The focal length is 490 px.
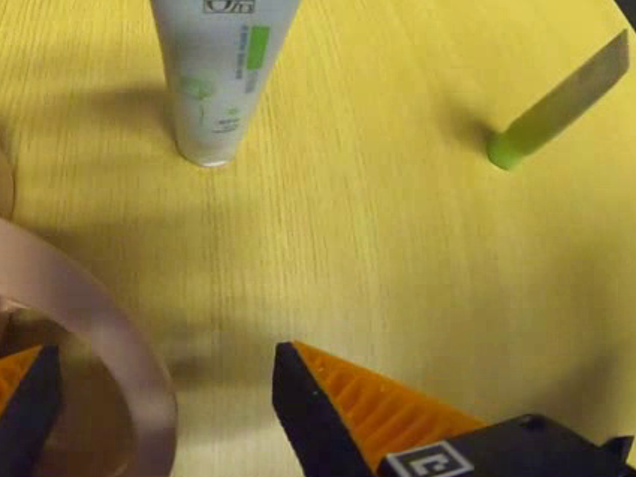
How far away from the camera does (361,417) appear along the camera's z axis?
112 mm

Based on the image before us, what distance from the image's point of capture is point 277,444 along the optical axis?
226 mm

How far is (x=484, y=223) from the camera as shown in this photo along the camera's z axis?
290 millimetres

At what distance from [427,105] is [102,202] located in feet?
0.695

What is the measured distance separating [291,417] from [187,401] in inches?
4.03

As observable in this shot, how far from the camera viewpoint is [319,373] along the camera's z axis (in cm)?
13.6

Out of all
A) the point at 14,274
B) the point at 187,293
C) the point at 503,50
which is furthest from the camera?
the point at 503,50

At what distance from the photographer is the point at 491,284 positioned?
0.281m

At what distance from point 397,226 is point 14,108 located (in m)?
0.235

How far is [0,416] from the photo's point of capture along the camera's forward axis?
0.090m

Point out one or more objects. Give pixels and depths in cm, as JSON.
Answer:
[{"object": "table", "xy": [403, 263], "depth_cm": 26.8}]

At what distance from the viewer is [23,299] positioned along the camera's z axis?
0.421 feet

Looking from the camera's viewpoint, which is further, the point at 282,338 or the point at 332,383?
the point at 282,338

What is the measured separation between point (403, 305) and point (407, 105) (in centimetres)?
13.9

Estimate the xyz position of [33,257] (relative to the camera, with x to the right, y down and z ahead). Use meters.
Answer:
(-0.087, 0.010, 0.131)

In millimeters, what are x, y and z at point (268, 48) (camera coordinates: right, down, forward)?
(-15, -74, 154)

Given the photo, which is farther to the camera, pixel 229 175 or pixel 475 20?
pixel 475 20

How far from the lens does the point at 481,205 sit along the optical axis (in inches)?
11.50
